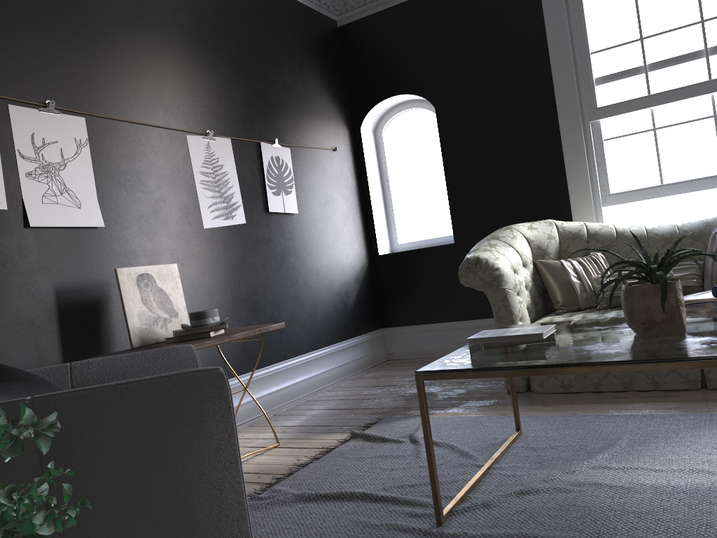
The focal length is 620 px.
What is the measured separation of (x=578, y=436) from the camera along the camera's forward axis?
299 cm

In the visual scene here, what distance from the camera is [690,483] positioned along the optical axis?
89.2 inches

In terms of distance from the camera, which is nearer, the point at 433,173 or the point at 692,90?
the point at 692,90

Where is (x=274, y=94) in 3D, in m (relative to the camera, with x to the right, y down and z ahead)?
(-0.71, -1.59, 5.29)

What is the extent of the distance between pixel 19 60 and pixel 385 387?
3316 mm

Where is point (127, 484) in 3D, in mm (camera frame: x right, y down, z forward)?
(-446, 391, 1197)

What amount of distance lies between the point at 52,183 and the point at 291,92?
2645mm

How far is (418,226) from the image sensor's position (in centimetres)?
651

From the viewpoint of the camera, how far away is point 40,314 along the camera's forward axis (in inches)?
127

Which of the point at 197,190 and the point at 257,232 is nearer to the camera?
the point at 197,190

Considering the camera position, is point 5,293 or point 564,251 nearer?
point 5,293

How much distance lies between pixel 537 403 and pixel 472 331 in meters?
2.19

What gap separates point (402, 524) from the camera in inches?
89.1

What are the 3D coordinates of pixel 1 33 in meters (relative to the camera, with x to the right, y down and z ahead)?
(-1.86, -1.29, 3.23)

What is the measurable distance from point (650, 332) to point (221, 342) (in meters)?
2.03

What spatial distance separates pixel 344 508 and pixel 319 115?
165 inches

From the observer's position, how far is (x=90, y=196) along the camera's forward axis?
11.8ft

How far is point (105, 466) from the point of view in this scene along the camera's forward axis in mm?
1190

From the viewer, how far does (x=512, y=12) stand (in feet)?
18.1

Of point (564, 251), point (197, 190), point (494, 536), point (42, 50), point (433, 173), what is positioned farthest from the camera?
point (433, 173)

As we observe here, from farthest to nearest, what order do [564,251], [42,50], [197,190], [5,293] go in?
[564,251]
[197,190]
[42,50]
[5,293]

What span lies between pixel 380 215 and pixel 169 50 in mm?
2858

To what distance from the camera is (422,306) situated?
6192mm
